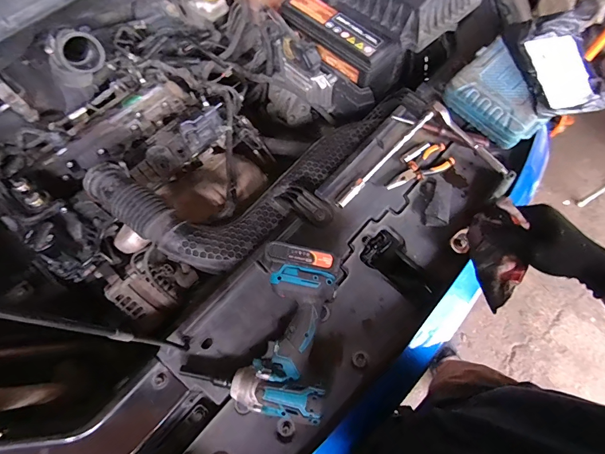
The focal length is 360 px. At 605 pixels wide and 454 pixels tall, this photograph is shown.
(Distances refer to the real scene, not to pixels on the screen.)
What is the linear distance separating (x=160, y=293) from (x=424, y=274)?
512 mm

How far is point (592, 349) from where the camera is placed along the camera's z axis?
4.066 feet

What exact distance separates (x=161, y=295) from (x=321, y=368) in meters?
0.376

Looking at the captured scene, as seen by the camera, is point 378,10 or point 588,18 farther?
point 588,18

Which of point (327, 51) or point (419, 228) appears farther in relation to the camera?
point (327, 51)

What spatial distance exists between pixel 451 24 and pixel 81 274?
0.901 meters

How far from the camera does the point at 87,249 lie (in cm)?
73.2

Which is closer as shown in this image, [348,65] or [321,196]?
[321,196]

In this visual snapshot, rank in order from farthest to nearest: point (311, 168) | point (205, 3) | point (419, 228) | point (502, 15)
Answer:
point (205, 3) > point (502, 15) > point (311, 168) > point (419, 228)

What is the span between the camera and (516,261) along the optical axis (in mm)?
401

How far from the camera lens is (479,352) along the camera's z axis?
1265mm

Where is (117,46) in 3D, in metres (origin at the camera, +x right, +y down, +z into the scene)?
(-0.398, -0.393, 0.831)

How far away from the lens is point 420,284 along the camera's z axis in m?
0.591

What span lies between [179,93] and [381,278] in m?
0.638

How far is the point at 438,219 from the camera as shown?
0.616 m

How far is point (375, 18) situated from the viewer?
0.731 metres

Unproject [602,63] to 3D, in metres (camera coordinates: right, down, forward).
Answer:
(1.620, -0.882, 1.767)

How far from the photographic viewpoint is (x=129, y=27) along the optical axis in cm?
91.7

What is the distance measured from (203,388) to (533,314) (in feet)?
4.297

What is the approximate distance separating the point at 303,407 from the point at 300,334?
0.094m

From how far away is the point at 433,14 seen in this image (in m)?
0.694

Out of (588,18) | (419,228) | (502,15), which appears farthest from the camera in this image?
(588,18)

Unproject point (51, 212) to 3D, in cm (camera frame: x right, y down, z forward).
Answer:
(-45.1, -2.5, 70.4)
